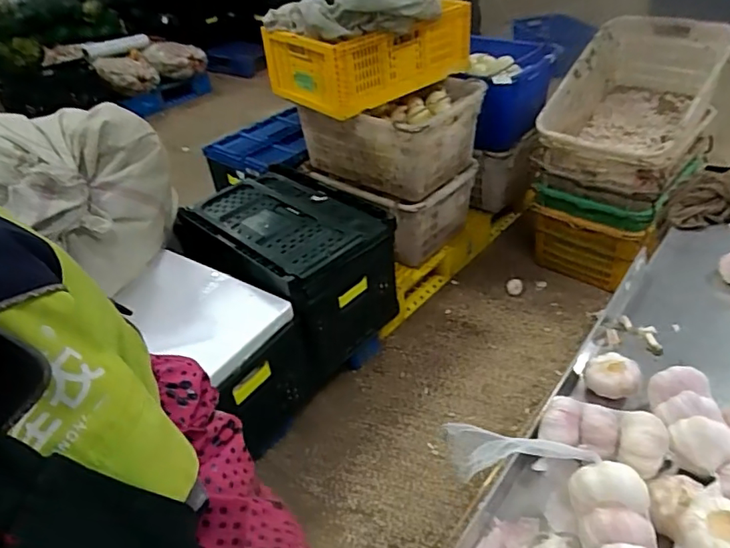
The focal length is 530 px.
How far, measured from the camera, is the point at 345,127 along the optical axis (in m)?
1.768

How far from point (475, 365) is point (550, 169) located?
0.715 metres

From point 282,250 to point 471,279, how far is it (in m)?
0.944

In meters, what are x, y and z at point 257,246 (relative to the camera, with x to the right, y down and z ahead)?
(-0.307, -0.077, 1.511)

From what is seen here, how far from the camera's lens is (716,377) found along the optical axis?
2.141ft

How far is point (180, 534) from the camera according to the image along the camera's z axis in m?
0.255

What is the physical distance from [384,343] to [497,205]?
79.0cm

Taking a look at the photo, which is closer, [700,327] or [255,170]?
[700,327]

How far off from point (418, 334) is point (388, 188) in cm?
54.3

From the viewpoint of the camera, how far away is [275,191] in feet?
5.631

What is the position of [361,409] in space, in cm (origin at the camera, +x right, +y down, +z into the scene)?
(-1.2, 43.4, 169.4)

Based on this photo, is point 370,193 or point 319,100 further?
point 370,193

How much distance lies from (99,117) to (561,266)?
1646 mm

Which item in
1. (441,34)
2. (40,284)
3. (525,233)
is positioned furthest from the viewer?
(525,233)

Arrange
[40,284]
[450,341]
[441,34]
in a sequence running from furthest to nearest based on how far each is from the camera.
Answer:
1. [450,341]
2. [441,34]
3. [40,284]

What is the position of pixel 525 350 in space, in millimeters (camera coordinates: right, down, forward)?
(549, 261, 1814)

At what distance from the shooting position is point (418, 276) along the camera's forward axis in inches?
76.75

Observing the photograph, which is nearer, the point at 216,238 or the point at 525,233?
the point at 216,238

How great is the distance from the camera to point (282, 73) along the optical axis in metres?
1.734

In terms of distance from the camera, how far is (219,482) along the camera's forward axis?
1.227ft

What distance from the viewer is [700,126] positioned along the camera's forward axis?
1830 mm

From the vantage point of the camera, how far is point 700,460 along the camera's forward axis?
1.687 ft

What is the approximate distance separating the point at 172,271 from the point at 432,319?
93.7cm
